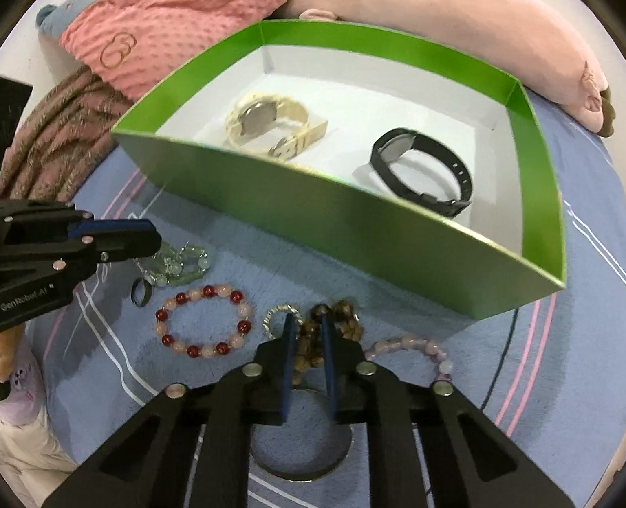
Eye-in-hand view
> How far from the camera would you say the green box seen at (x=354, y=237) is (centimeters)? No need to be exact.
I'd say 11 cm.
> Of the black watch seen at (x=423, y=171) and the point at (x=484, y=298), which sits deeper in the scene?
I think the black watch seen at (x=423, y=171).
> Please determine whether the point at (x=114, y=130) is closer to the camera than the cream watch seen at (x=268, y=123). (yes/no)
Yes
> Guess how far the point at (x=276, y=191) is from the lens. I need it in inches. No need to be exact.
Somewhere near 4 in.
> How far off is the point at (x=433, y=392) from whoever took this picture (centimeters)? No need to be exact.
I'd say 6 cm.
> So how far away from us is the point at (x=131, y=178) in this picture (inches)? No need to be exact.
I'd say 8 in.
